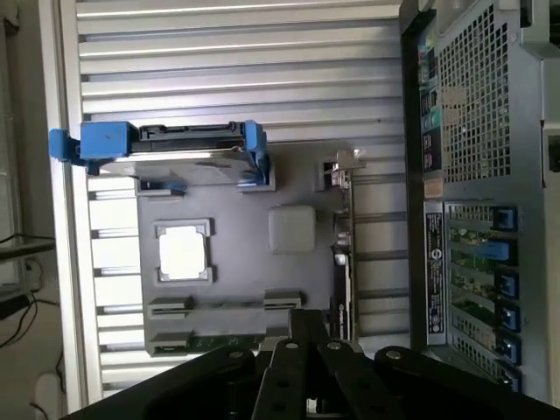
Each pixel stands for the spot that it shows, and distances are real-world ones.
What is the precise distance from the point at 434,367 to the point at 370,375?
20mm

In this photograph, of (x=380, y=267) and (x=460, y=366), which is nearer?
(x=460, y=366)

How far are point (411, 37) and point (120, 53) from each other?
29.2cm

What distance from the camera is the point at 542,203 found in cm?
18.3

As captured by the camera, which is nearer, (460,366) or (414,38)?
(460,366)

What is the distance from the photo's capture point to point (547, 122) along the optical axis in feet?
0.592

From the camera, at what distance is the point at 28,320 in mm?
1232

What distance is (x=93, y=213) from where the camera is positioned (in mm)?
352

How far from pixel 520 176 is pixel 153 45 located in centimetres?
34.6

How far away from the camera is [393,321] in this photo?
1.167 ft

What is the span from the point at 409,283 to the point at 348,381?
283 mm

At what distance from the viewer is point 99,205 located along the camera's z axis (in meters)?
0.352

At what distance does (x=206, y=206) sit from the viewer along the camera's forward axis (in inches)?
13.51

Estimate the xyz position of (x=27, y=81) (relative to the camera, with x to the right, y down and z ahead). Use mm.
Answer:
(-866, -455, 1171)

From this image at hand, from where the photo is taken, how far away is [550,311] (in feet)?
0.598

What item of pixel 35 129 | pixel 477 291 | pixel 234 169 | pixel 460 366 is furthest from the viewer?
pixel 35 129

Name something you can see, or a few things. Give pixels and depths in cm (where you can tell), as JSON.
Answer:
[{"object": "ram", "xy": [228, 341]}, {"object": "grey tray", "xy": [235, 262], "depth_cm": 34.4}, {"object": "square chip", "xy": [183, 254], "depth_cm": 33.0}]

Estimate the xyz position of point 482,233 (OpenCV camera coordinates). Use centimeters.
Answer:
(14.4, 1.4, 24.3)
